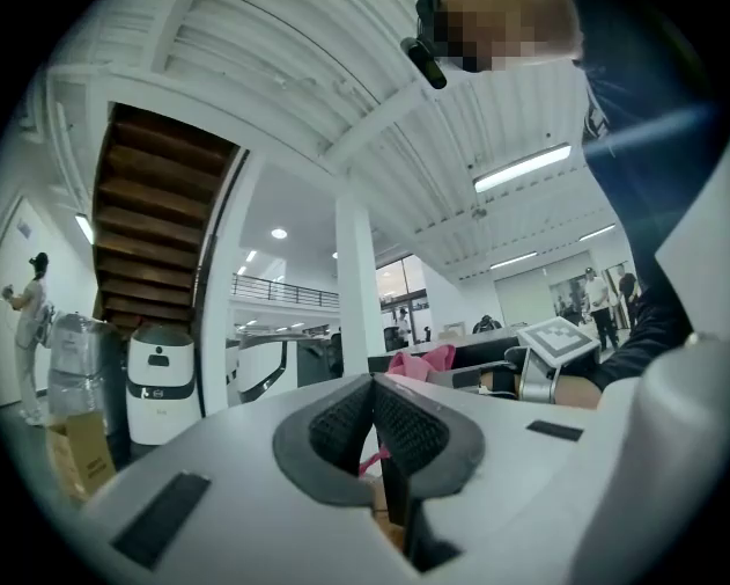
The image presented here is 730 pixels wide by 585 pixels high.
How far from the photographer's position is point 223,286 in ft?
2.579

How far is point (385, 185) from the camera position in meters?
1.847

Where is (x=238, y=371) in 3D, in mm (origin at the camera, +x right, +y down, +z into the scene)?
(-856, 536, 984)

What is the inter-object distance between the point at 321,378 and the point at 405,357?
1.337m

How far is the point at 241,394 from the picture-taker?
93.3 centimetres

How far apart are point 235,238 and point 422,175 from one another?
1934mm

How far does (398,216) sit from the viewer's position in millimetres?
2310

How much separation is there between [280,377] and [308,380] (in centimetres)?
21.7

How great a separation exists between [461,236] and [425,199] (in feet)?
4.559

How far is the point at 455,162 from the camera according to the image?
1509mm

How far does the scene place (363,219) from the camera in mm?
1531

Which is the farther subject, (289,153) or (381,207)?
(381,207)

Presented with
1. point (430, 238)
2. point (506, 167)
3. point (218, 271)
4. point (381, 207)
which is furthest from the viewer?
point (430, 238)

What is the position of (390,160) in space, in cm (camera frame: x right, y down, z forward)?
(25.4, -135.5, 151.7)

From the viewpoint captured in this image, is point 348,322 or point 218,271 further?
point 348,322

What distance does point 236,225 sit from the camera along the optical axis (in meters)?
0.881

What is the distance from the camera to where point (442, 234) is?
8.495 feet

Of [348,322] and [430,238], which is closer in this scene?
[348,322]

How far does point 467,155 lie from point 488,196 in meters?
0.870

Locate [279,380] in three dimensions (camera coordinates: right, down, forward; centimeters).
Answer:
(-59.3, 61.0, 107.1)

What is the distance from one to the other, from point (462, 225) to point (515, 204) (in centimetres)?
86.0

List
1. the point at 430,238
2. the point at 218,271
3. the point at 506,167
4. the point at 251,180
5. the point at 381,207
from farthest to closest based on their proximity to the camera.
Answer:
the point at 430,238, the point at 381,207, the point at 506,167, the point at 251,180, the point at 218,271

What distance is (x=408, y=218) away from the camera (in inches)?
96.84
